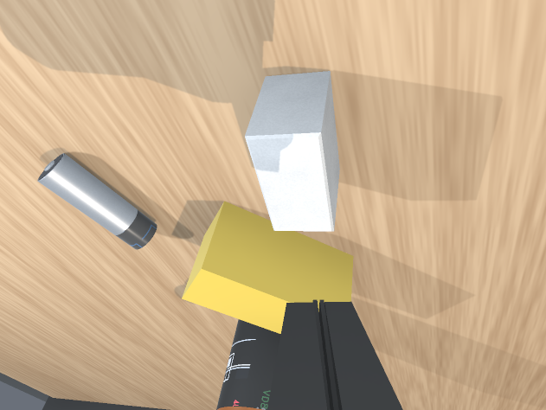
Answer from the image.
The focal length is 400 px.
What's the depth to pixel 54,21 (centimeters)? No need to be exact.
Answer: Around 17 centimeters.
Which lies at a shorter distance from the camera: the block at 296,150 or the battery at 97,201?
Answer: The block.
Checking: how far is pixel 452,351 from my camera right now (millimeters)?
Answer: Around 337 millimeters.
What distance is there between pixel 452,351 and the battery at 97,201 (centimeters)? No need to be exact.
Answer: Around 30 centimeters.
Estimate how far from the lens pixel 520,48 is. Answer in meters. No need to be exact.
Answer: Around 0.14 meters.
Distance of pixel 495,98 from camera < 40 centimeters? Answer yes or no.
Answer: Yes.
